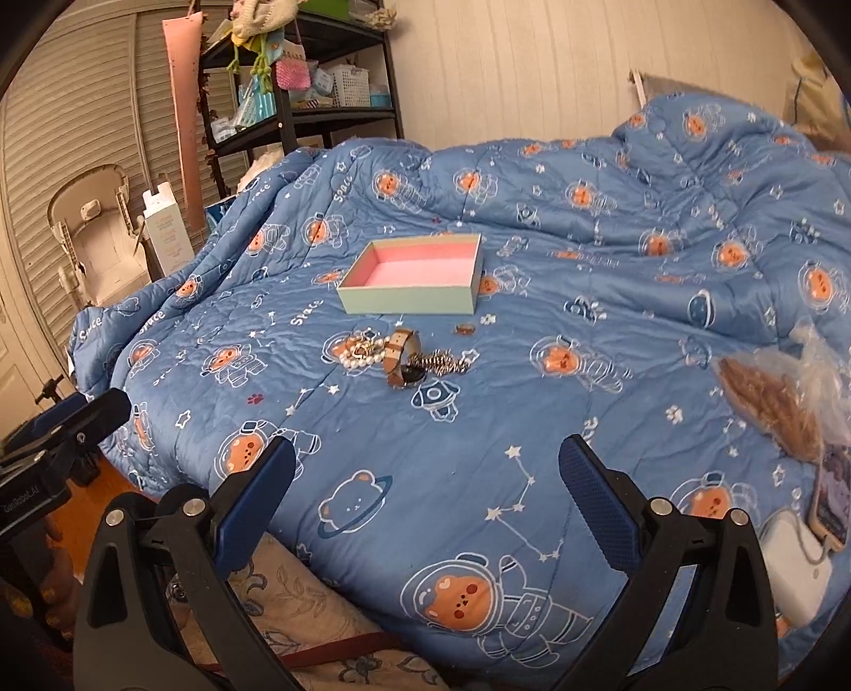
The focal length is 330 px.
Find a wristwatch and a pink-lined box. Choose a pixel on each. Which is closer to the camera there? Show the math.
Wristwatch: at (403, 375), depth ≈ 33.7 cm
Pink-lined box: at (424, 274), depth ≈ 54.0 cm
Compare the depths: 33.7 < 54.0
Answer: wristwatch
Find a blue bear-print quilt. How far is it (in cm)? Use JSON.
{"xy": [645, 253], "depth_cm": 50.5}
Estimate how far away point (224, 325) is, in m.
0.506
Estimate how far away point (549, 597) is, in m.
0.152
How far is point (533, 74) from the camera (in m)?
1.010
